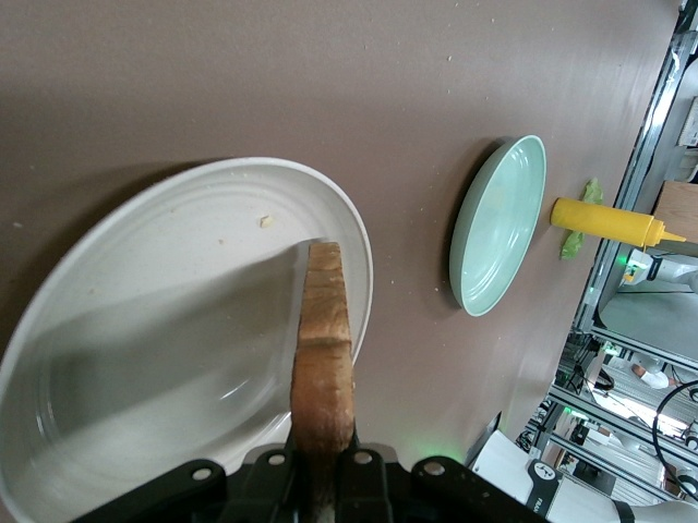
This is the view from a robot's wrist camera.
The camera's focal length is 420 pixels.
Operator: Taking depth into account, what's the distance between the point at (401, 99) and the beige plate near (142, 316)?
a. 0.213 m b. 0.313 m c. 0.461 m
Robot: a.
Operator: So is the point at (17, 239) further from the camera than 0.28 m, would you say?
a. No b. Yes
Robot: a.
Operator: Looking at this photo, what's the depth of the beige plate near (142, 316)?
a. 0.098 m b. 0.188 m
Robot: b.
Operator: Could you work out the distance between the point at (77, 62) and the toast slice near (325, 339)?
a. 0.265 m b. 0.127 m
Robot: b.
Operator: Distance, the point at (331, 277) to the point at (17, 239)?
a. 0.112 m b. 0.181 m
Robot: a.
Operator: The toast slice near (325, 339) — depth?
a. 0.065 m b. 0.032 m c. 0.129 m
Robot: c.
Operator: the depth at the point at (331, 277)?
a. 0.171 m b. 0.308 m
Robot: a.
Operator: Is the point at (309, 415) further back in the scene than the point at (77, 62)?
a. Yes b. No
Robot: b.
